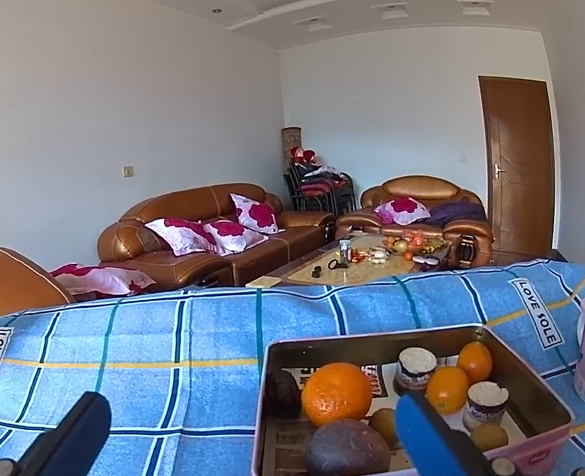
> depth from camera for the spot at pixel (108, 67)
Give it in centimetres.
231.2
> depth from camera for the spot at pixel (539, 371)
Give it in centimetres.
26.0
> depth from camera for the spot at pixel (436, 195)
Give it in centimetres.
354.0
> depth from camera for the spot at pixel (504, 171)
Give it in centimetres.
354.7
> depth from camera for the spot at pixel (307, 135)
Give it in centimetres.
450.6
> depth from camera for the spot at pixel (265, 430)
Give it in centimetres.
22.3
